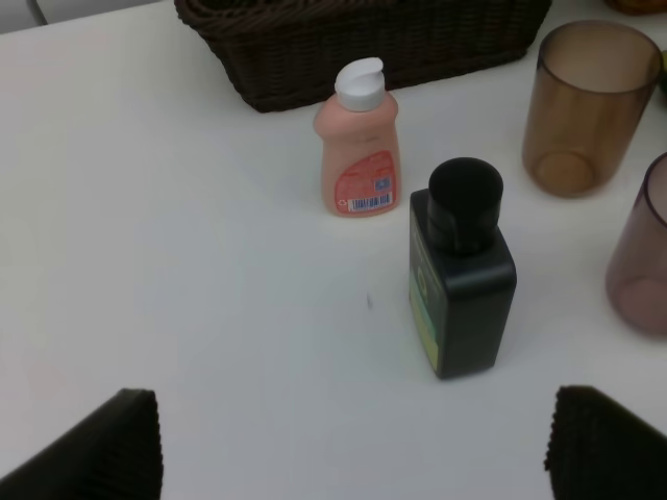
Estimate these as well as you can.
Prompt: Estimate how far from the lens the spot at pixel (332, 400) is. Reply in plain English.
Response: The depth of the spot at pixel (332, 400) is 376 mm.

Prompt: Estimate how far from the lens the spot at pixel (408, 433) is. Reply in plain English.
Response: The depth of the spot at pixel (408, 433) is 361 mm.

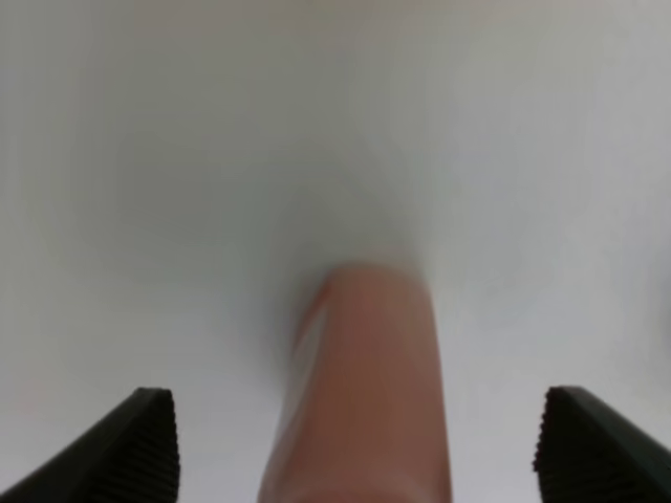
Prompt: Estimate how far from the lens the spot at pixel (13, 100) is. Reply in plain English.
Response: The depth of the spot at pixel (13, 100) is 157 mm.

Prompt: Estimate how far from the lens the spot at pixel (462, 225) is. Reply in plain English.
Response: The depth of the spot at pixel (462, 225) is 155 mm.

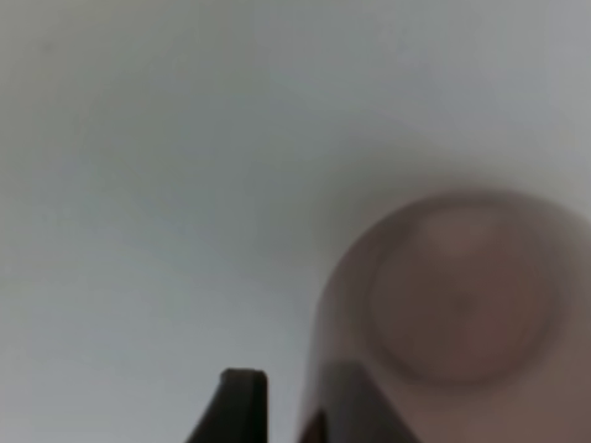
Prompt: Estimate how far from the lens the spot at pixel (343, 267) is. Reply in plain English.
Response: The depth of the spot at pixel (343, 267) is 164 mm.

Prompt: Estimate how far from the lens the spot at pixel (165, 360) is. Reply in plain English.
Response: The depth of the spot at pixel (165, 360) is 170 mm.

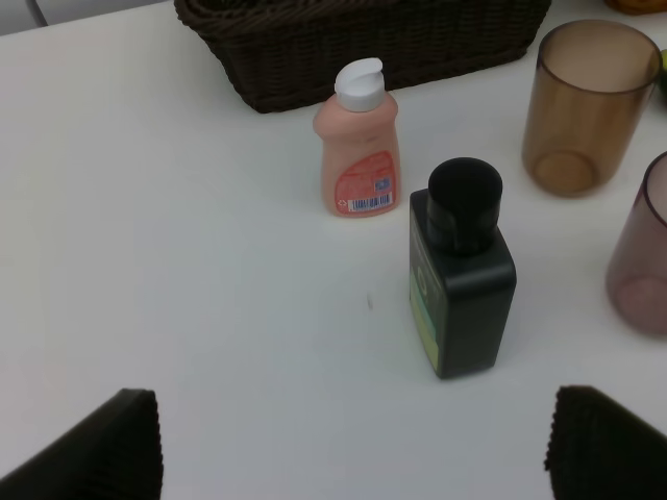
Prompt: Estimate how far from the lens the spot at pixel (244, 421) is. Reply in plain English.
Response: The depth of the spot at pixel (244, 421) is 372 mm.

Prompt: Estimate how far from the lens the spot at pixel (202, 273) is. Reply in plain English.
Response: The depth of the spot at pixel (202, 273) is 436 mm.

